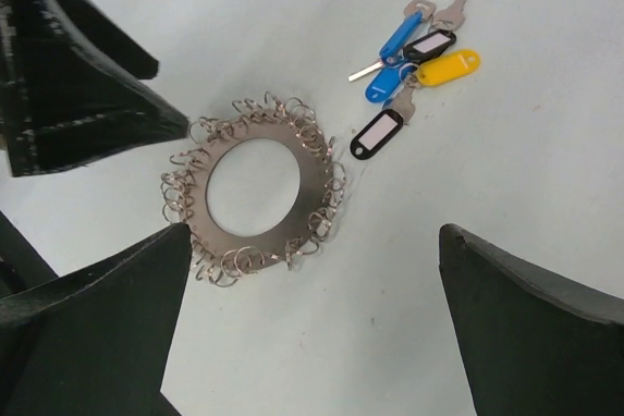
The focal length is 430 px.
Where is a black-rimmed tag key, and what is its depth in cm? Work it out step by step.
Position in the image: (438, 40)
Edges: (406, 59), (454, 33)
Size in pixels = √((454 − 406)² + (59 − 33)²) = 55 px
Physical size ≈ 4.5 cm
Depth = focal length × physical size ÷ size in pixels = 430 × 4.5 ÷ 55 = 35.2 cm
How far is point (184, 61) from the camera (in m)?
0.429
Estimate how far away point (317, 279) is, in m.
0.306
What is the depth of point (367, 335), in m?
0.281
